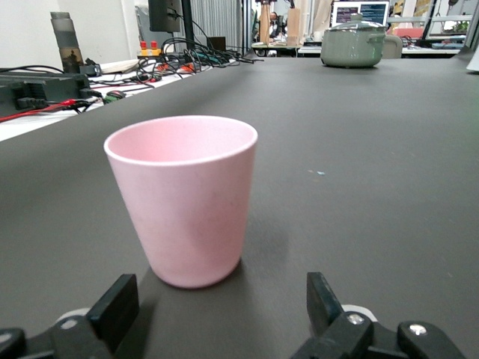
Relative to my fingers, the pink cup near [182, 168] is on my left.
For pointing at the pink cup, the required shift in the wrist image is up.
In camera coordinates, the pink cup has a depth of one hundred seventeen millimetres.
